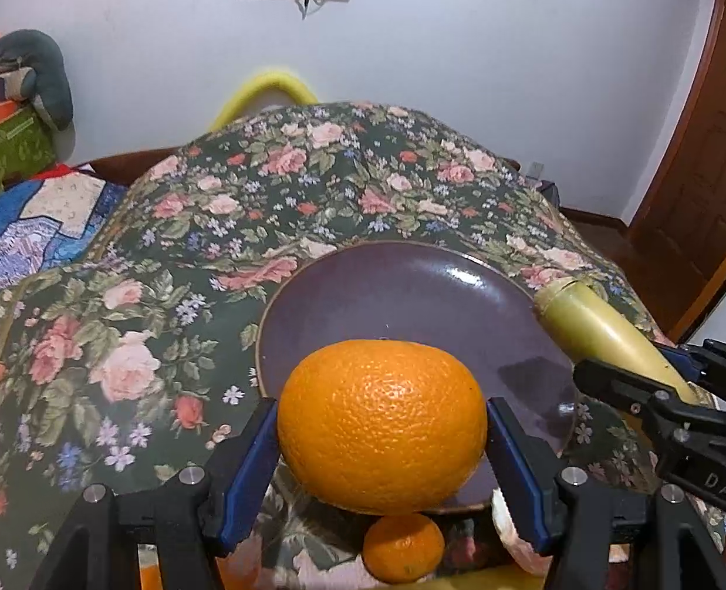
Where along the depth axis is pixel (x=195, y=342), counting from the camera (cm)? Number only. 20
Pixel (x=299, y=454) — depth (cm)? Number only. 9
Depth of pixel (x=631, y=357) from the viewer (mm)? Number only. 130
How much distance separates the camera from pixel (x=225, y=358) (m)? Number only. 0.19
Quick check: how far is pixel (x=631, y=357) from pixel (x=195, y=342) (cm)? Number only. 23
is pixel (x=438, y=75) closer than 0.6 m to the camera Nope
